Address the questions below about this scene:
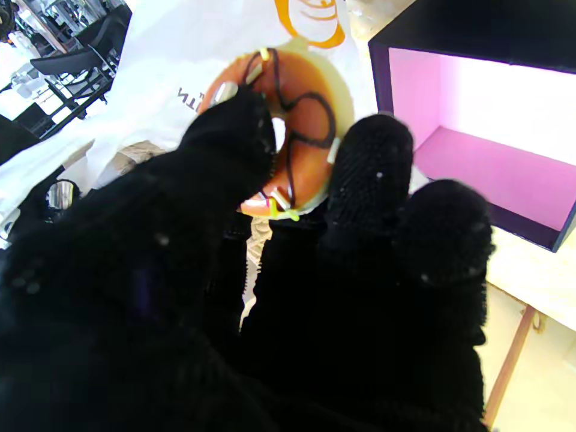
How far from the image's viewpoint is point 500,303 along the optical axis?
46.3 centimetres

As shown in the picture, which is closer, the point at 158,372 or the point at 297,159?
the point at 158,372

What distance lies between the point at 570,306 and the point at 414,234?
393mm

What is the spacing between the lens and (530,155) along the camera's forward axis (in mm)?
271

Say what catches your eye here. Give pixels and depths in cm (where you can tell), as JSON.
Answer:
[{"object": "pink-lined box", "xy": [501, 133], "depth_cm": 27.9}, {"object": "white bag", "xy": [166, 65]}, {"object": "donut", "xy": [291, 140], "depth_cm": 11.5}]

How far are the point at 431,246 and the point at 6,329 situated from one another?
90mm

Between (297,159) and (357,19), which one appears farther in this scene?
(357,19)

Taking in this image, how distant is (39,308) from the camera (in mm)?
48

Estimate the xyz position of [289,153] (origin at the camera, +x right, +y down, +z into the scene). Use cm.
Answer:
(0.0, -2.2, 11.6)

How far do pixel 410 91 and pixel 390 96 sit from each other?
0.026 metres

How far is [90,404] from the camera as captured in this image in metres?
0.047

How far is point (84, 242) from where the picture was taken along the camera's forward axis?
0.177ft

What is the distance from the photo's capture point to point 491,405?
1.333 feet

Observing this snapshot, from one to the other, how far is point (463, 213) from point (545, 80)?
208 mm

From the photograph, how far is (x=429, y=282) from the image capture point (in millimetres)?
88

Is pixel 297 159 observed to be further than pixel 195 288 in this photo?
Yes

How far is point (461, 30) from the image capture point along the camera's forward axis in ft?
0.599

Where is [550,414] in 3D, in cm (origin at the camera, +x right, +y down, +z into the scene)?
(29.7, 22.6, 39.3)
